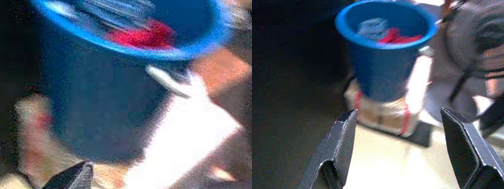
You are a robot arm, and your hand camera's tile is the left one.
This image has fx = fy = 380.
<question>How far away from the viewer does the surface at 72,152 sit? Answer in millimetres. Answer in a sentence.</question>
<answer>From the lens, the surface at 72,152 is about 723 millimetres away.</answer>
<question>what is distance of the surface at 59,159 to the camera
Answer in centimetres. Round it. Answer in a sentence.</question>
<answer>The distance between the lens and the surface at 59,159 is 74 centimetres.</answer>
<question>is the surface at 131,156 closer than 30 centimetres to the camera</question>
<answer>nope</answer>
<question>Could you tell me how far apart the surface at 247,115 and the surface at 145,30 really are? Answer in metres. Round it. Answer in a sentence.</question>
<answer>The surface at 247,115 and the surface at 145,30 are 0.25 metres apart.</answer>
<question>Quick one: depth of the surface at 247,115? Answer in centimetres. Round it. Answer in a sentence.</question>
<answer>The surface at 247,115 appears at a camera distance of 69 centimetres.</answer>
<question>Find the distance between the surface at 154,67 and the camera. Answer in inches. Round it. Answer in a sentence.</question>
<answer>The camera sees the surface at 154,67 at a depth of 20 inches.</answer>
